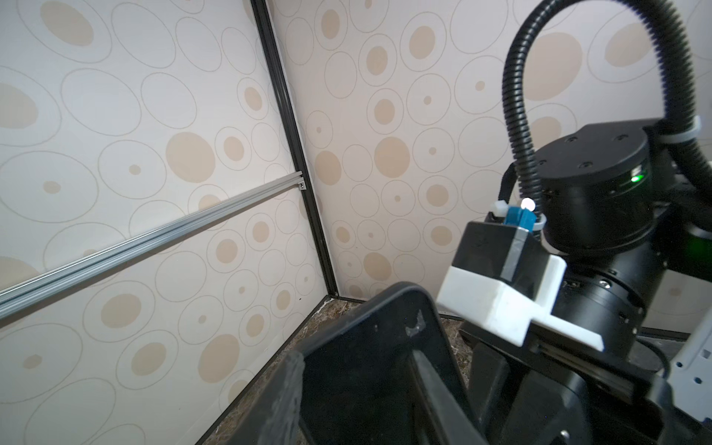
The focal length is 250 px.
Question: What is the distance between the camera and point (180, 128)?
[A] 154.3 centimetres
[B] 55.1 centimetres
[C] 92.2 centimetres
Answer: B

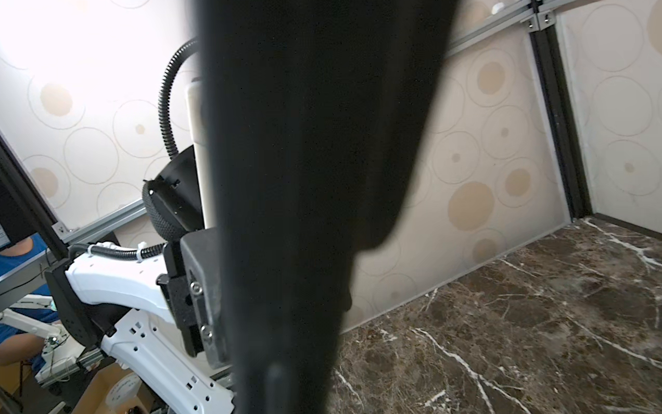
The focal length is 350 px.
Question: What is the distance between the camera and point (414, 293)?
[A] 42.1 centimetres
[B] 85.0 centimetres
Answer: B

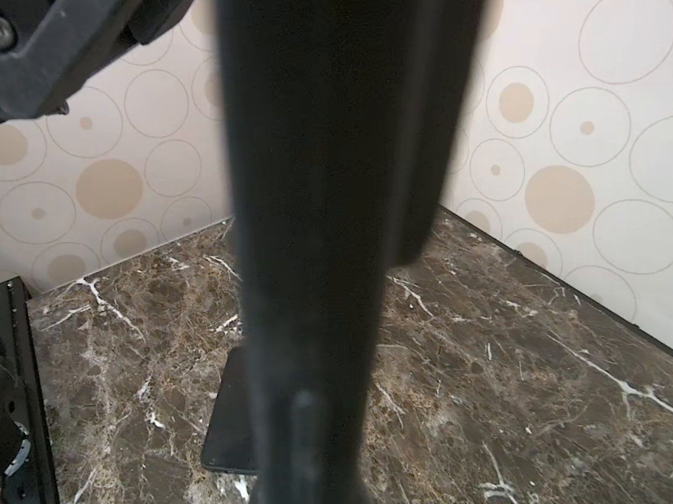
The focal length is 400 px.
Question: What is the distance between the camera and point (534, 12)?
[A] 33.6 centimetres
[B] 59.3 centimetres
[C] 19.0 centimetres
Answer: B

